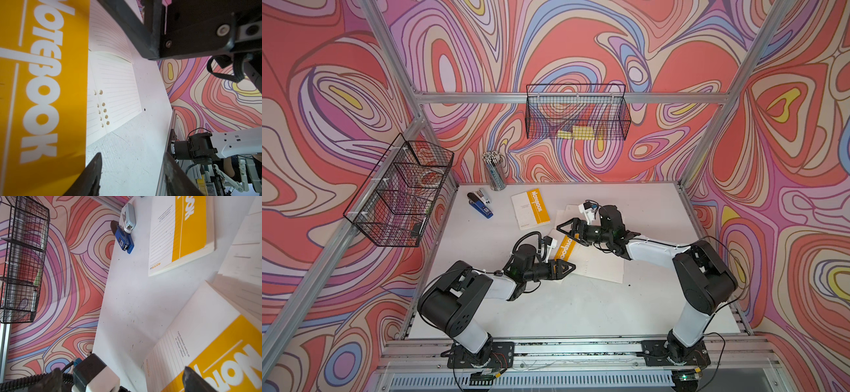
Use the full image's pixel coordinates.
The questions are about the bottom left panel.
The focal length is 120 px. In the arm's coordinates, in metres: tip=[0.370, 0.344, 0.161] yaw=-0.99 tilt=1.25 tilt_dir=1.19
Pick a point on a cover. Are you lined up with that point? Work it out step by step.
Cover: pixel (230, 356)
Spot straight below the gripper: (220, 371)
Error right in the picture ~ 0.036 m
Error up in the picture ~ 0.013 m
Picture right, in the arm's axes = (cos(yaw), sin(yaw)) = (cos(-0.99), sin(-0.99)) = (0.549, -0.836)
Picture up, in the arm's axes = (-sin(yaw), cos(yaw)) = (0.836, 0.549)
Move = error right * picture right + error up * picture up = 0.036 * (0.549, -0.836) + 0.013 * (0.836, 0.549) = (0.031, -0.023) m
Target = tip + move = (0.370, 0.344) + (0.031, -0.023) = (0.401, 0.321) m
Distance to move = sqrt(0.031**2 + (-0.023)**2) = 0.039 m
Lined up (within 0.02 m)? 0.039 >= 0.02, so no
